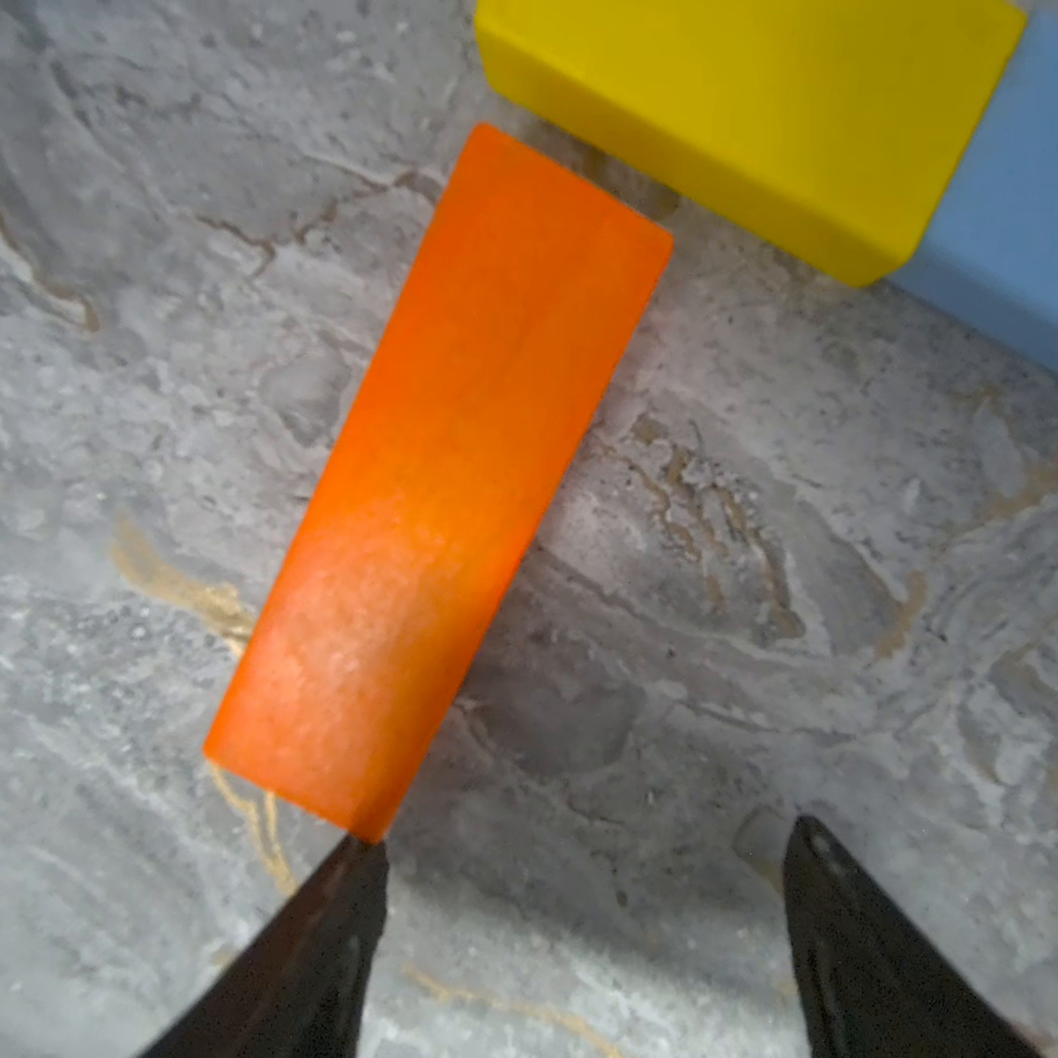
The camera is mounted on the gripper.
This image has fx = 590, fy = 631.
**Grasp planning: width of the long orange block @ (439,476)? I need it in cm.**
3 cm.

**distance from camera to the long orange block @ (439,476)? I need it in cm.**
8 cm.

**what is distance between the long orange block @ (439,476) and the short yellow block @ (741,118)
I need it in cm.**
6 cm.

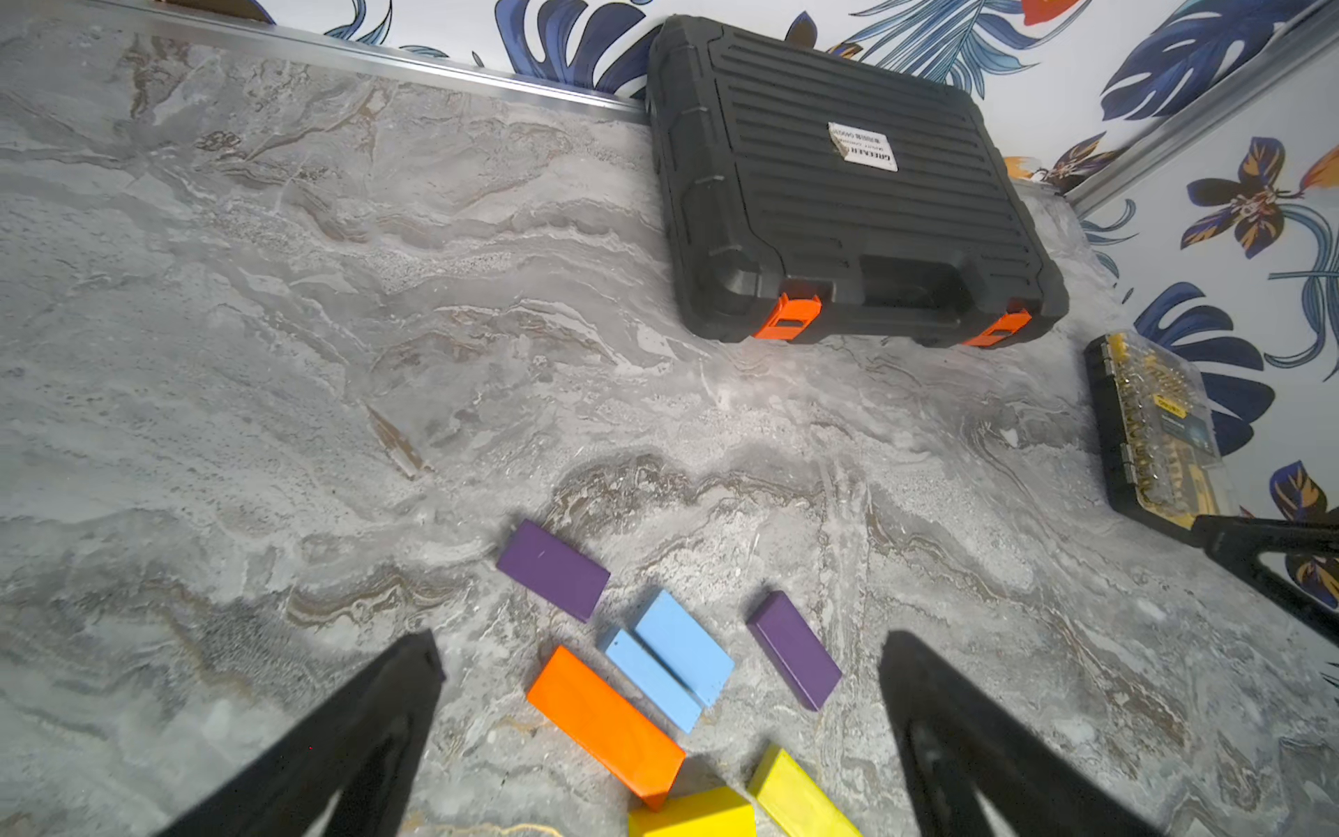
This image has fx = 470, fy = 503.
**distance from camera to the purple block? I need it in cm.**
27 cm.

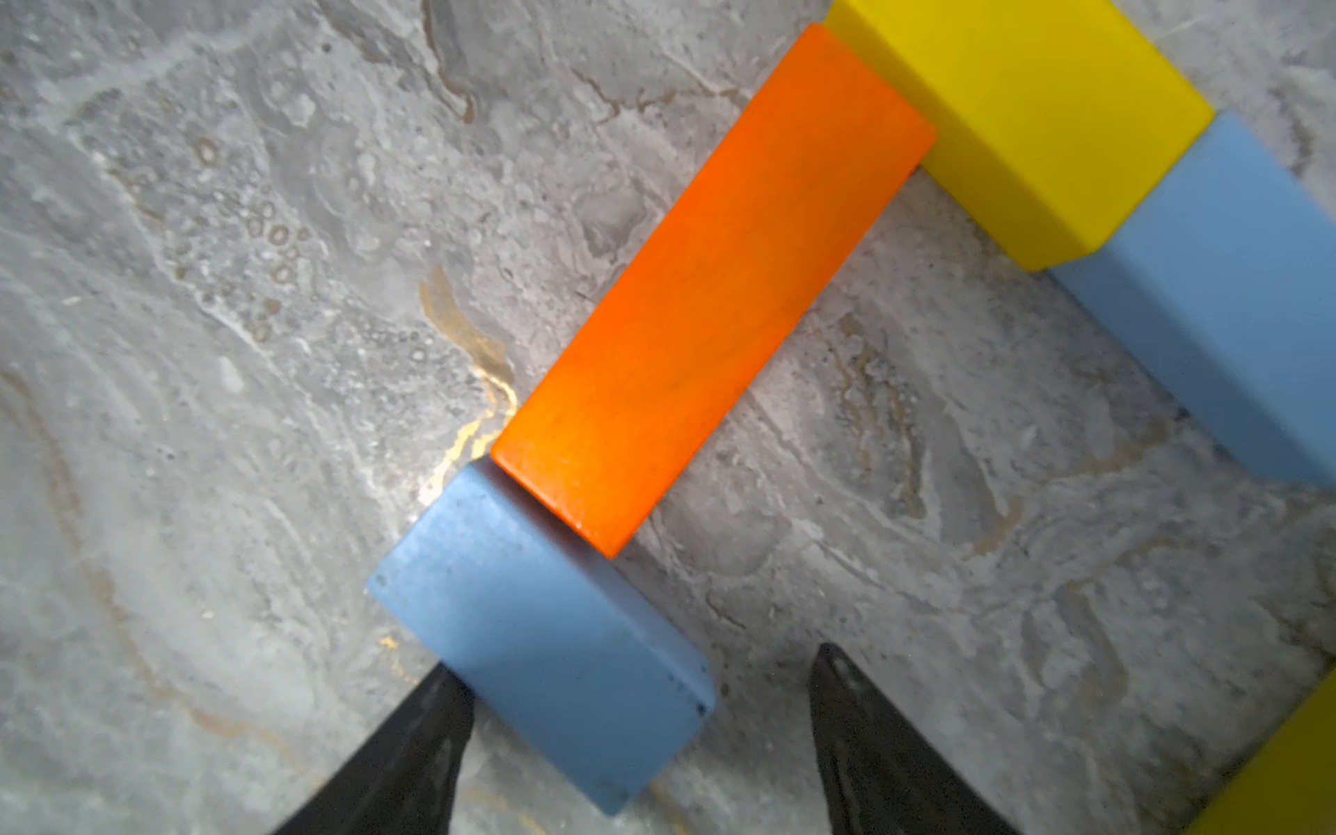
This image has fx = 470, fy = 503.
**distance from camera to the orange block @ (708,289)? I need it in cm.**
8 cm.

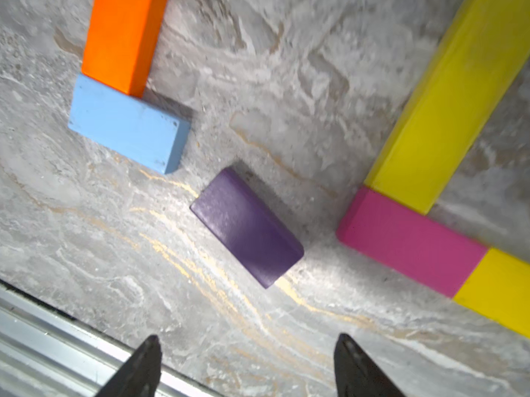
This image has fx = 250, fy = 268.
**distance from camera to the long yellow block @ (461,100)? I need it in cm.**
11 cm.

